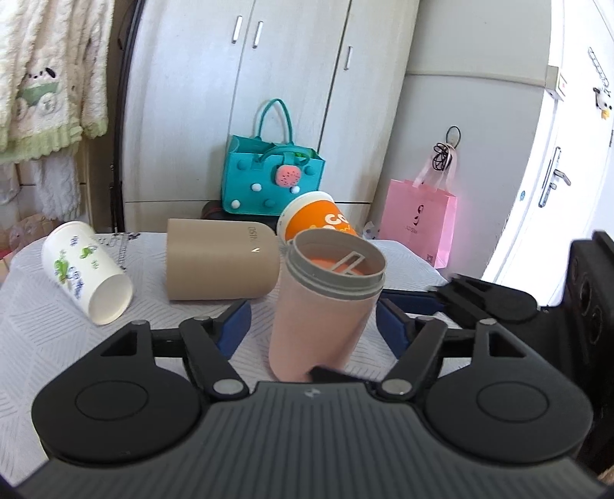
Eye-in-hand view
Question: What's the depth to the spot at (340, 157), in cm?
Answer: About 112.0 cm

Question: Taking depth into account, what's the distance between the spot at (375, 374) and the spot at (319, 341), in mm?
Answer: About 98 mm

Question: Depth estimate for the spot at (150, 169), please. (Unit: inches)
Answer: About 31.6 in

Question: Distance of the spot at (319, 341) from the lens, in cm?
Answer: About 16.3 cm

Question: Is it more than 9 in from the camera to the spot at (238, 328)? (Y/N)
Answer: N

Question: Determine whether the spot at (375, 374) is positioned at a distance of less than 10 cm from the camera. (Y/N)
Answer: N

